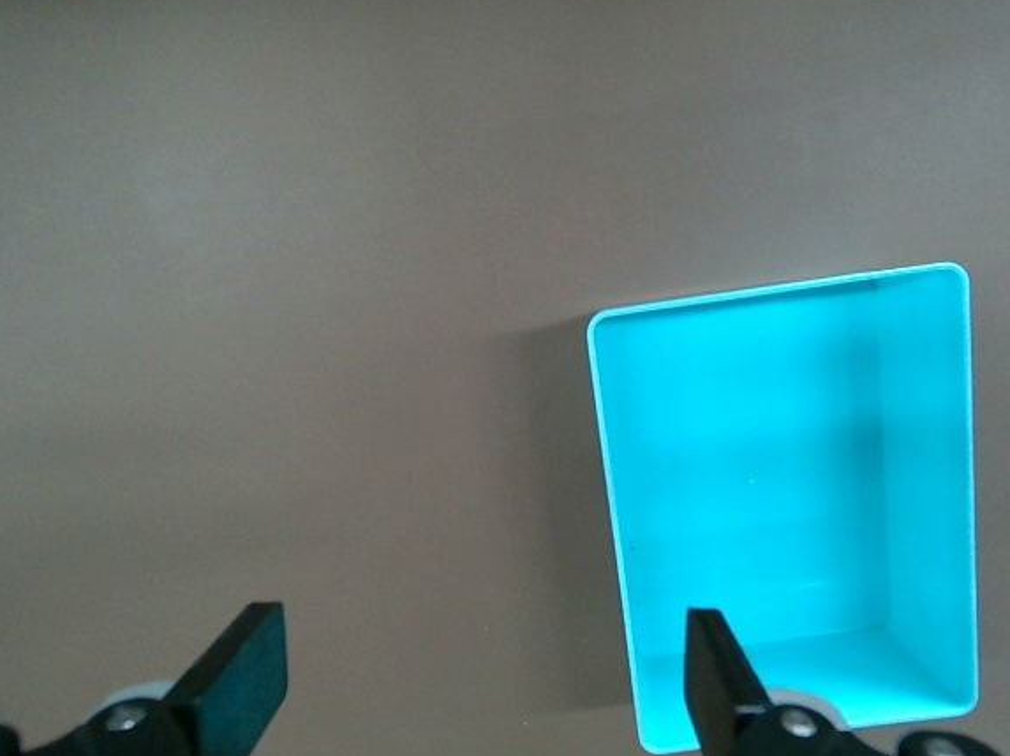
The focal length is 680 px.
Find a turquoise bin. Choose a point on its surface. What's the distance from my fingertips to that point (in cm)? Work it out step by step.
Where the fingertips would meet: pixel (491, 622), depth ≈ 16.4 cm
Turquoise bin: pixel (785, 425), depth ≈ 54.1 cm
Ahead = object depth − fingertip depth = 54.1 − 16.4 = 37.7 cm
Right of the fingertips ≈ 20.8 cm
Down from the fingertips ≈ -1.9 cm
Straight-line distance = √(ahead² + right² + down²) = √(37.7² + 20.8² + (-1.9)²) = 43.1 cm
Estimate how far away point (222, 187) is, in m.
0.510
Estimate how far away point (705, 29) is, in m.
0.489
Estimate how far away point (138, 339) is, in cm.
53.0
